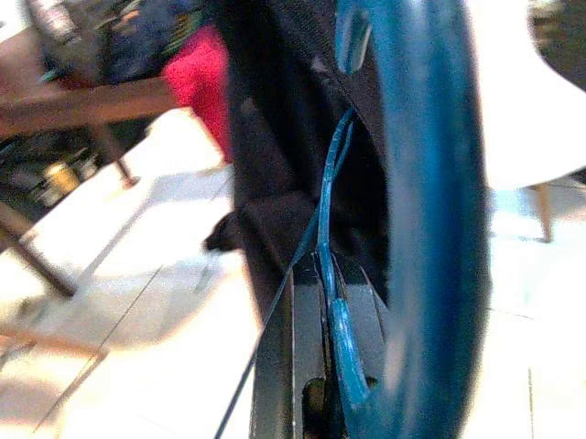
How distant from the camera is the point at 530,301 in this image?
84.1 centimetres

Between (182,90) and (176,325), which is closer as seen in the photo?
(182,90)

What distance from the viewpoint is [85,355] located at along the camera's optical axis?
968 millimetres

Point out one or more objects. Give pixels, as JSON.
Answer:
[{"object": "blue wire", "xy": [332, 302]}]

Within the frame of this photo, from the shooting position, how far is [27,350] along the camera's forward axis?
40.35 inches

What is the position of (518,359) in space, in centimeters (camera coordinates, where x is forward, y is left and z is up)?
(77.9, -49.5, -31.8)

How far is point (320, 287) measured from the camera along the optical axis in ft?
0.257

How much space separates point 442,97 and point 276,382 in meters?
0.050

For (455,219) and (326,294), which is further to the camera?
(326,294)

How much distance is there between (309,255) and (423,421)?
0.163 ft

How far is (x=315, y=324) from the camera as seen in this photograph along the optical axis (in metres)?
0.069

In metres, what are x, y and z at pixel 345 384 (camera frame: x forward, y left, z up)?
(0.057, -0.009, -0.027)

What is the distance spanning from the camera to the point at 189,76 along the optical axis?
2.089 ft

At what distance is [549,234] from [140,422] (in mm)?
1113

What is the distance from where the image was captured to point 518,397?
29.09 inches

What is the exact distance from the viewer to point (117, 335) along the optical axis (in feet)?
3.315

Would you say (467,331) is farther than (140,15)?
No
